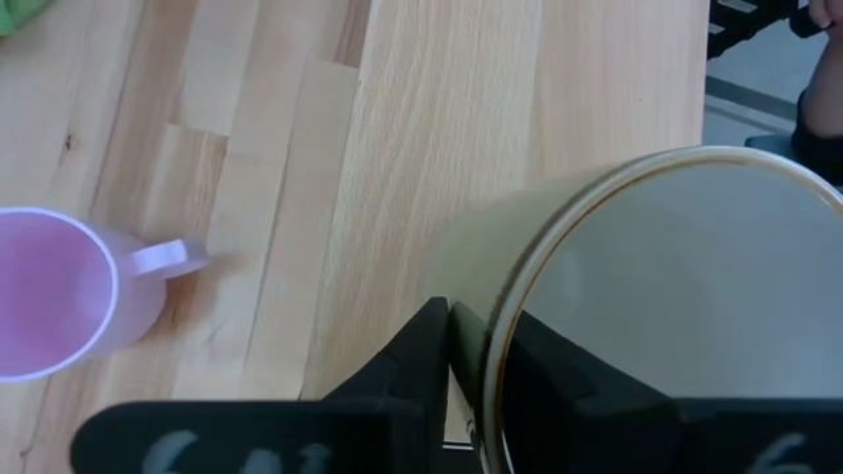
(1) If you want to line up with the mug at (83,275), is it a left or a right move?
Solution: Left.
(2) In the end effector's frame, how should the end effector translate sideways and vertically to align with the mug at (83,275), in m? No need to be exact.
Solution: Left 0.25 meters and down 0.07 meters.
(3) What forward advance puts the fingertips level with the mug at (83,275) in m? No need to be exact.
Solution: 0.17 meters.
